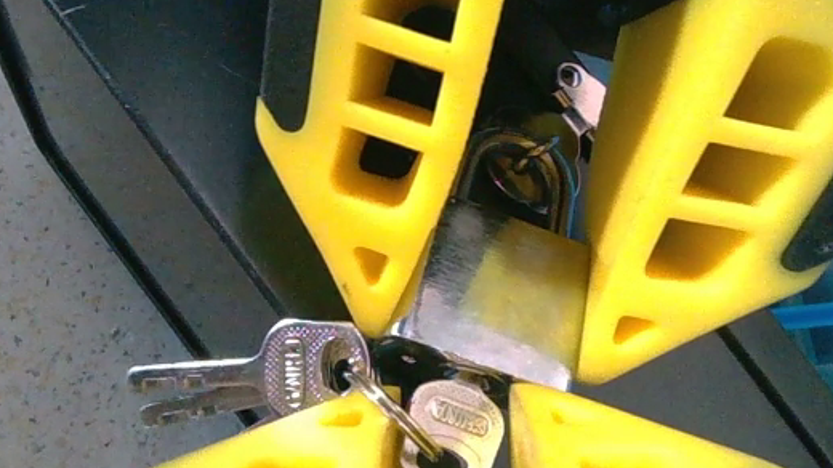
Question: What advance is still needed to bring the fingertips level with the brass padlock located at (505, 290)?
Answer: 0.6 centimeters

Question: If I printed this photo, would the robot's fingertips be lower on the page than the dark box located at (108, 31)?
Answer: Yes

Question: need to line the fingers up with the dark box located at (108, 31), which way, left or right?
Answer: Left

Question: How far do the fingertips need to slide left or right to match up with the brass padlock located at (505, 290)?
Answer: Right by 0.7 centimeters

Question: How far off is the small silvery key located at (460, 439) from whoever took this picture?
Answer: 9.1 centimeters

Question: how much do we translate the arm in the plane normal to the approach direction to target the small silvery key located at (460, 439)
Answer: Right by 0.1 centimeters, down by 0.2 centimeters

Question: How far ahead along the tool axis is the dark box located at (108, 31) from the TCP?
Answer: 4.1 centimeters

